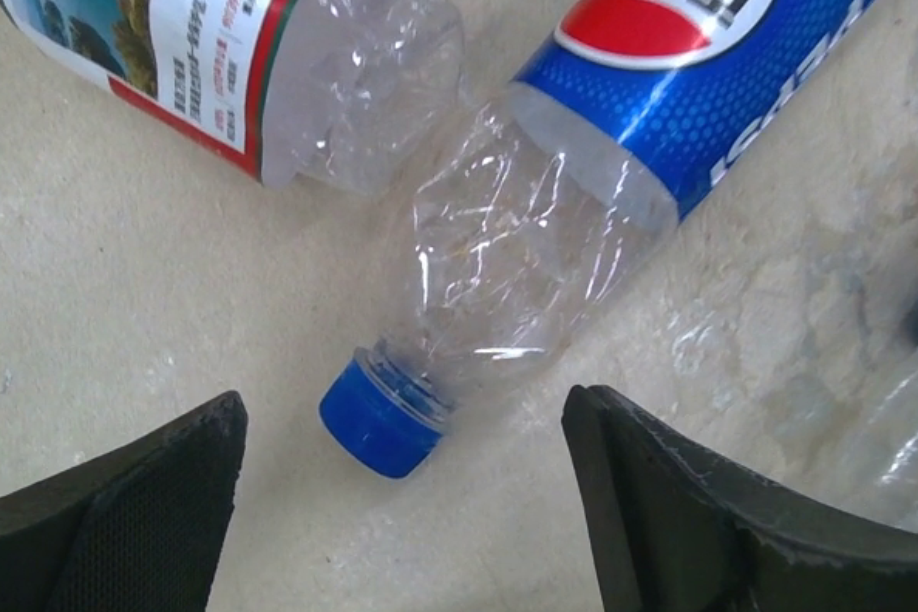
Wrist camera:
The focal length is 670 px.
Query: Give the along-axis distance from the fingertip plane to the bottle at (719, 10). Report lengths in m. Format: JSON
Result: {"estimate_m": 0.055}
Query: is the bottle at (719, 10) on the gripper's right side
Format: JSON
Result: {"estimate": true}
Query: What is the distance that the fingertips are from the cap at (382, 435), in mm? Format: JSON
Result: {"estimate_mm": 15}
